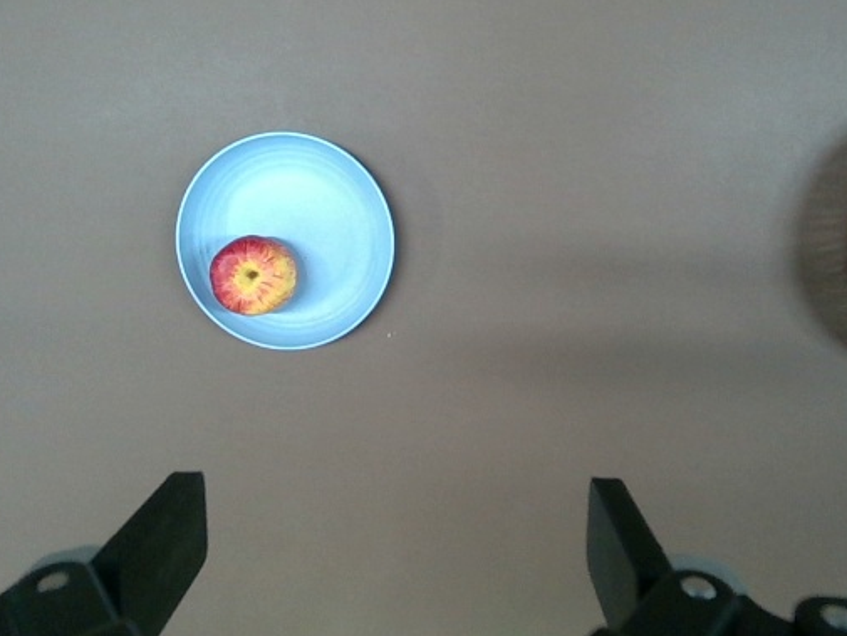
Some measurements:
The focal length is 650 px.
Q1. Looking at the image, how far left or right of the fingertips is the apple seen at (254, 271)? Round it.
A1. left by 15 centimetres

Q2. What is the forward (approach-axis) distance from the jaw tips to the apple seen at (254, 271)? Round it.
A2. roughly 40 centimetres

